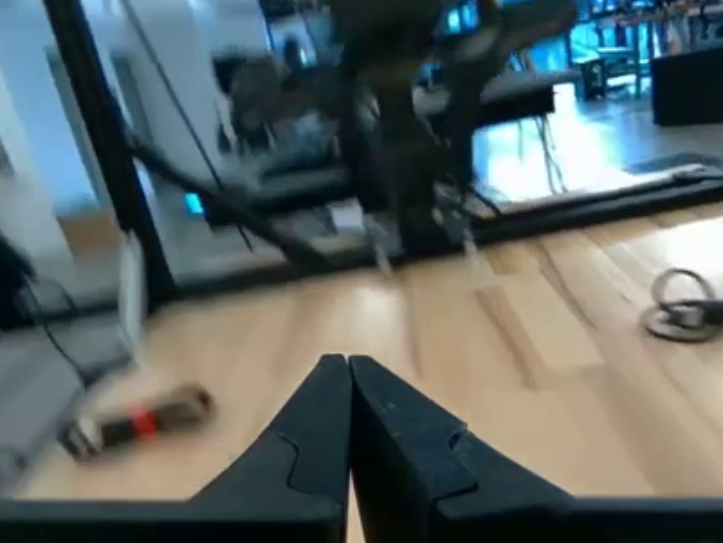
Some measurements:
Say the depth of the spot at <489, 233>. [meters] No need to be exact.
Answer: 0.77 m
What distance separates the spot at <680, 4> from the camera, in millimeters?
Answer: 4271 mm
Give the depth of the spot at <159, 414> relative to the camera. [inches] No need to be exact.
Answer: 19 in
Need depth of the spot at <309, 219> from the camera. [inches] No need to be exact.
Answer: 46 in
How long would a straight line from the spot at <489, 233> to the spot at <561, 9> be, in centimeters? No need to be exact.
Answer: 47 cm
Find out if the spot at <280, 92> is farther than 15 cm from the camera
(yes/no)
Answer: yes
